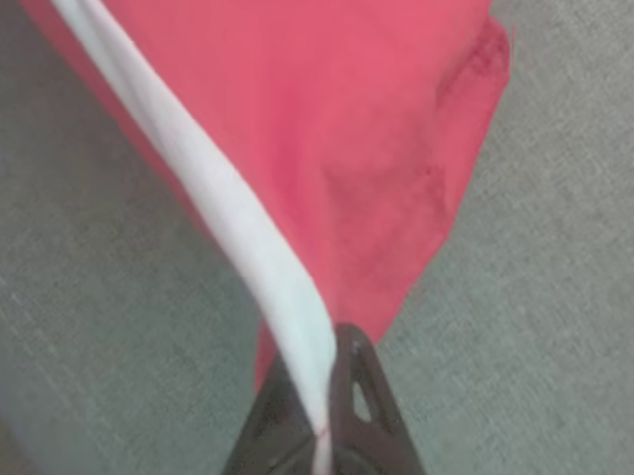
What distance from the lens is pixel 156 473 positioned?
177 mm

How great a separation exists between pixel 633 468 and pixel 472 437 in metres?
0.06

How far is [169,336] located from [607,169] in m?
0.16

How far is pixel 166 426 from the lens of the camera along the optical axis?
17.8 centimetres

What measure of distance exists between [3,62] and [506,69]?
154 millimetres

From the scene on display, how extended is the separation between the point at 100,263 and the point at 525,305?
0.13 meters

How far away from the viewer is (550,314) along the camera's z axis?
19.6 centimetres

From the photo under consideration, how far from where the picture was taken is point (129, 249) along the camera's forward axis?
182 millimetres

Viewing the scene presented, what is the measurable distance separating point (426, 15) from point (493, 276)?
3.18 inches

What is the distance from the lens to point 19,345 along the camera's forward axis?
180 millimetres

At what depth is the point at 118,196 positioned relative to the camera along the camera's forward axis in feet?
0.60

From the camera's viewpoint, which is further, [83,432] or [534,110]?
[534,110]

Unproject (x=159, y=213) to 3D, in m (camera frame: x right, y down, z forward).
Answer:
(-0.047, -0.007, 0.184)

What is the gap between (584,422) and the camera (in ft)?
0.63

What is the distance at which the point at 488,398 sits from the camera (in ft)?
0.62

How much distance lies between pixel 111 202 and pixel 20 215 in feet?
0.09

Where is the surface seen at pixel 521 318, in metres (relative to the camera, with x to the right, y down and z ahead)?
(0.066, 0.026, 0.194)

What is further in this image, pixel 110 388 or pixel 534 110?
pixel 534 110

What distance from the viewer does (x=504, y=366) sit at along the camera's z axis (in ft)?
0.62

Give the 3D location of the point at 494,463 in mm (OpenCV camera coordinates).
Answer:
(56, 71, 185)
